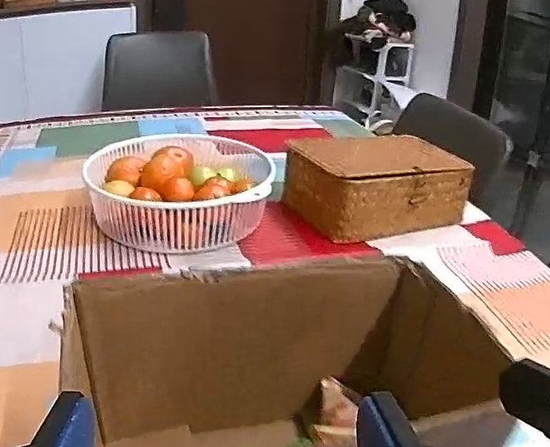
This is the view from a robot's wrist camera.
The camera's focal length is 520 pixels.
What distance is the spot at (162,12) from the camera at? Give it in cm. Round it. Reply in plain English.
I'd estimate 229 centimetres.

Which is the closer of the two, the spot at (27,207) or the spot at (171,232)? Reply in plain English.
The closer one is the spot at (171,232).

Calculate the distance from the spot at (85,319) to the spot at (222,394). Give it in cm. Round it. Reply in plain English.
The distance is about 12 centimetres.

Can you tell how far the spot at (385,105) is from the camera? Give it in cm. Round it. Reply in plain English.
The depth is 229 centimetres.

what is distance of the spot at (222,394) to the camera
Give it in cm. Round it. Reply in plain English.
The depth is 36 centimetres.

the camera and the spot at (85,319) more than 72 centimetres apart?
no

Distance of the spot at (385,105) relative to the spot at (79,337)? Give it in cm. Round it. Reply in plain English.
approx 218 centimetres

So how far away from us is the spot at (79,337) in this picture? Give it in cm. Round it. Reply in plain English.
The depth is 30 centimetres.

